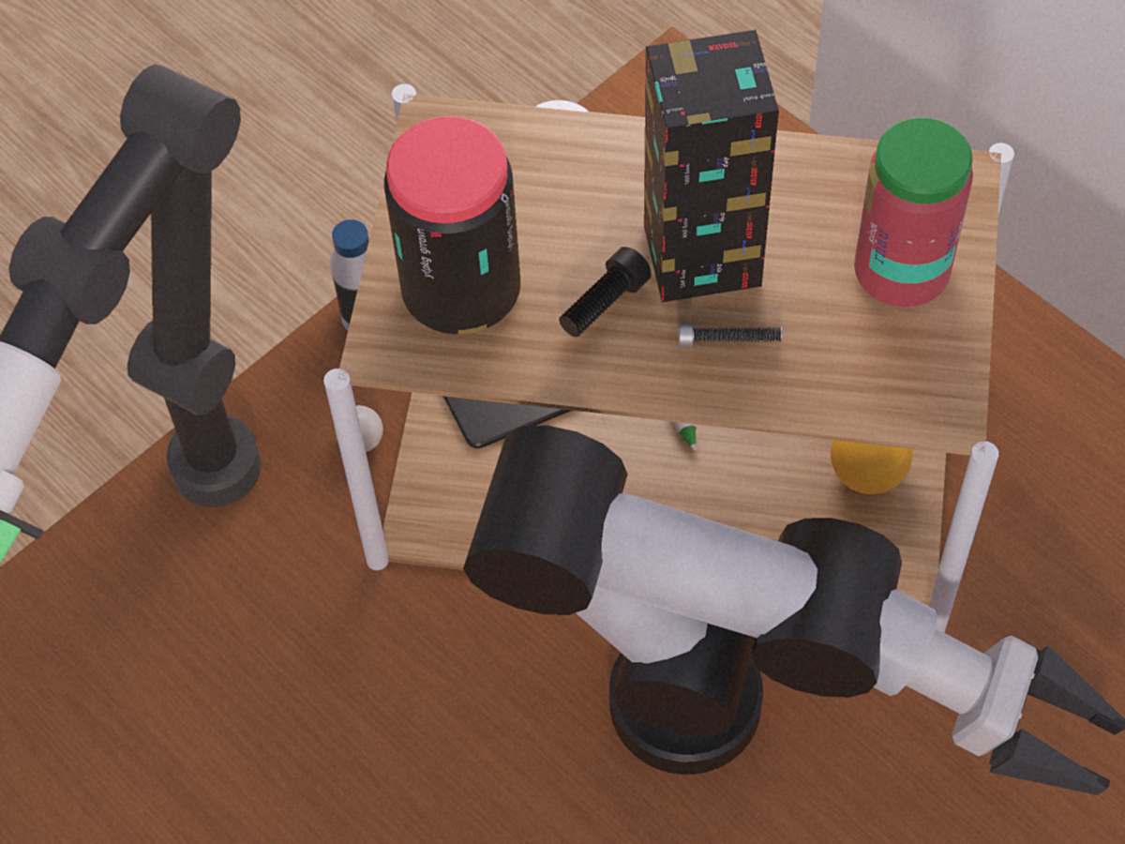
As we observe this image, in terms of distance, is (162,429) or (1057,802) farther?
(162,429)

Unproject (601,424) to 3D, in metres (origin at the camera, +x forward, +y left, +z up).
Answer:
(1.796, -0.033, -0.002)

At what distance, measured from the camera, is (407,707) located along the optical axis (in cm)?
167.7

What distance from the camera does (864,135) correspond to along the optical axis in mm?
2371

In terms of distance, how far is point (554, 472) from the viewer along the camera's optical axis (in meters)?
1.430

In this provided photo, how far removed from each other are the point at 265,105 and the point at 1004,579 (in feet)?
4.664

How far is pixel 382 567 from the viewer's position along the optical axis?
5.701 feet

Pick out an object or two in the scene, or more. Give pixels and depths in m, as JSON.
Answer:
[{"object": "jar", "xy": [453, 224], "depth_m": 1.401}, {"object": "bolt", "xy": [726, 334], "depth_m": 1.494}]

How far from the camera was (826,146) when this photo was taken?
1591 mm

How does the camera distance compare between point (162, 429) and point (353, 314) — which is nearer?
point (353, 314)

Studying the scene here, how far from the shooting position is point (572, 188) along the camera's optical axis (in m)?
1.578

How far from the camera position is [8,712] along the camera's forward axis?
5.526 feet

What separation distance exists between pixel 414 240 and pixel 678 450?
43.5 cm

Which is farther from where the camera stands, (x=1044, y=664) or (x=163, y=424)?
(x=163, y=424)

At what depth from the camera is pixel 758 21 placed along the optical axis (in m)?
2.851

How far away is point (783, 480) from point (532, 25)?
125.7 cm

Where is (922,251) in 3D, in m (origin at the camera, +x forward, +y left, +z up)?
(1.452, -0.245, 0.116)

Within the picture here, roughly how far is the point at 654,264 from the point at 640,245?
2.9 cm
